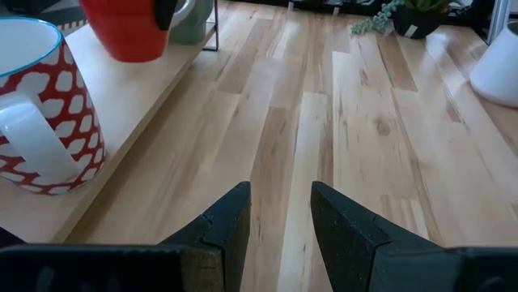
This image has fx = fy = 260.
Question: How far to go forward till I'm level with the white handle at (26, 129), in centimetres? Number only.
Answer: 3.0

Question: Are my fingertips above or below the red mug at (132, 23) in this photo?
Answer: below

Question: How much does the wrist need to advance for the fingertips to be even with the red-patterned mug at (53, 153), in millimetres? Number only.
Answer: 38

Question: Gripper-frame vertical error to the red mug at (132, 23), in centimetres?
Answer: 8.1 up

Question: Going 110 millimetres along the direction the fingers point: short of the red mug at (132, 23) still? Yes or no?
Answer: yes

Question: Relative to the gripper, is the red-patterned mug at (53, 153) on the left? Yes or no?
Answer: yes

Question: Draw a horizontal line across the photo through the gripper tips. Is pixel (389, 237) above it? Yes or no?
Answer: no

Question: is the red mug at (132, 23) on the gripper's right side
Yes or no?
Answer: no

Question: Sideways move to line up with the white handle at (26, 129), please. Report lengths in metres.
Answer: 0.129 left

